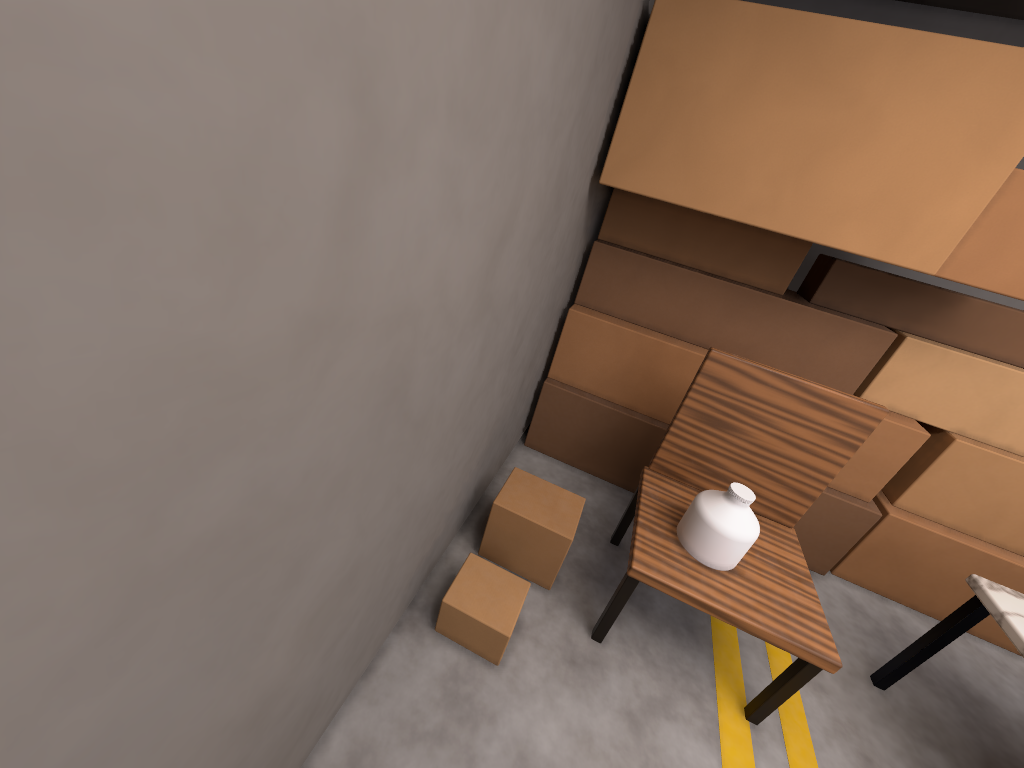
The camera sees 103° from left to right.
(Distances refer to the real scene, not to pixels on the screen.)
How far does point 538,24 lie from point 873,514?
2.845 metres

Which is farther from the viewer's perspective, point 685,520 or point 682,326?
point 682,326

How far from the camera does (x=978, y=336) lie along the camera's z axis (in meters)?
2.086

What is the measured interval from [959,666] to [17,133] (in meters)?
3.738

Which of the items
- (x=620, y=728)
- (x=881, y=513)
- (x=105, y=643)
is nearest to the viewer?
(x=105, y=643)

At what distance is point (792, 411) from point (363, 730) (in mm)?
2058

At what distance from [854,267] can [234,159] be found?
2.760 m

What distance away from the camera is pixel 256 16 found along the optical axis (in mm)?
379

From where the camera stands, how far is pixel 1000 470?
210.8 cm

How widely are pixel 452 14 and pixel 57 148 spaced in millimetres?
570

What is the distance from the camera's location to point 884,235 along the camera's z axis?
160.7 cm

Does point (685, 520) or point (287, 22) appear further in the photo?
point (685, 520)

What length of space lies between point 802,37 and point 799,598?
212.1 cm

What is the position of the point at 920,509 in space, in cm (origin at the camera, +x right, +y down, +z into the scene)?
(233.3, 71.7, 231.4)

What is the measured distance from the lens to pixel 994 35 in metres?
2.194

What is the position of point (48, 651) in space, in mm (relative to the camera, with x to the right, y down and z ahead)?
(-480, 277, 420)

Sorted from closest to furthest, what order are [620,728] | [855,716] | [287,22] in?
1. [287,22]
2. [620,728]
3. [855,716]

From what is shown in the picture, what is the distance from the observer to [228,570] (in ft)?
2.051

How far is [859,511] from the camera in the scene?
2.292 m

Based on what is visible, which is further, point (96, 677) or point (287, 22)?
point (96, 677)

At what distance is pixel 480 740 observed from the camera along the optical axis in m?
1.424

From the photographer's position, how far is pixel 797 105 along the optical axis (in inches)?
61.01

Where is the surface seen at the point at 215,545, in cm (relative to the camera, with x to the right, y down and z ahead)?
(-42.5, 23.1, 58.1)
